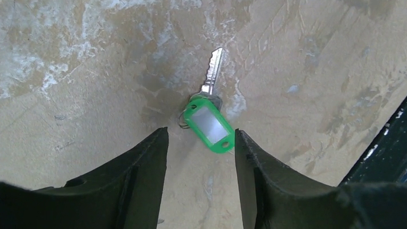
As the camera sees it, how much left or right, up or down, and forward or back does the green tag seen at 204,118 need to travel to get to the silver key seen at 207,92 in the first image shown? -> 0.2 cm right, 1.9 cm up, 0.3 cm forward.
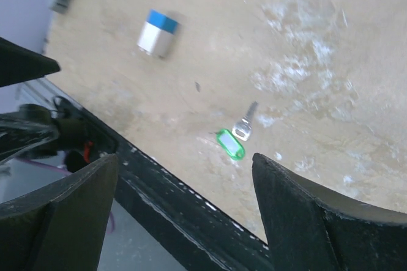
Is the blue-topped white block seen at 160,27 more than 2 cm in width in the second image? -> Yes.
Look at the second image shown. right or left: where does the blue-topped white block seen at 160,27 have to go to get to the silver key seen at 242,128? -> Right.
